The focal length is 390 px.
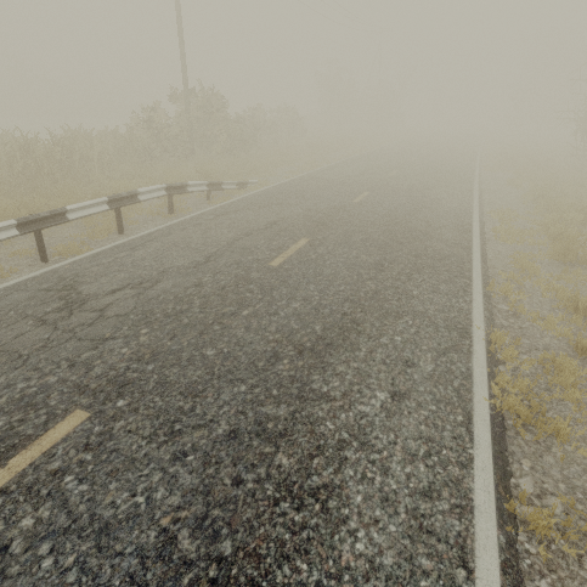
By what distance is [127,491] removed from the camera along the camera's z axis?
3169 millimetres

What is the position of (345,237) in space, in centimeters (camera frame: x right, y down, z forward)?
(122, -132, 890)

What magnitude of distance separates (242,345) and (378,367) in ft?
5.57

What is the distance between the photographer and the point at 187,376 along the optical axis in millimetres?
4398

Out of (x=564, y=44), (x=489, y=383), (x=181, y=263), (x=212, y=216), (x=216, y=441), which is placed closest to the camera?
(x=216, y=441)

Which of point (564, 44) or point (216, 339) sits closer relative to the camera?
point (216, 339)

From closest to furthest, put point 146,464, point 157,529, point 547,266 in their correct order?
point 157,529 → point 146,464 → point 547,266

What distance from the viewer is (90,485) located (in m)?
3.21

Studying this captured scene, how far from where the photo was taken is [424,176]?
1706 cm

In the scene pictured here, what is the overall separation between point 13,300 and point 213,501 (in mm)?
4783

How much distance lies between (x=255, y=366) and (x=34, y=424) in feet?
7.04

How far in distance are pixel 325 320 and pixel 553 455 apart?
9.85ft

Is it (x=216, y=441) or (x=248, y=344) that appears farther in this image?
(x=248, y=344)

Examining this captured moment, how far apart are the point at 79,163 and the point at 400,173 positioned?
13.4 m

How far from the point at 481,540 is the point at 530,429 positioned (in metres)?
1.68

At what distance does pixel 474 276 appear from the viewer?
7.42 metres

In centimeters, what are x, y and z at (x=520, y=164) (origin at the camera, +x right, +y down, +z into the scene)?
(1368, -779, 2245)

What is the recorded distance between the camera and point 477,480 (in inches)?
135

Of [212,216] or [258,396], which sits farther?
[212,216]

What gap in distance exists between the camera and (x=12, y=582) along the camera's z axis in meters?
2.61

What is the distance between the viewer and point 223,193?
541 inches

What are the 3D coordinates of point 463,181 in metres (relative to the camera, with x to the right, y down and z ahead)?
(7.59, -5.02, 16.77)
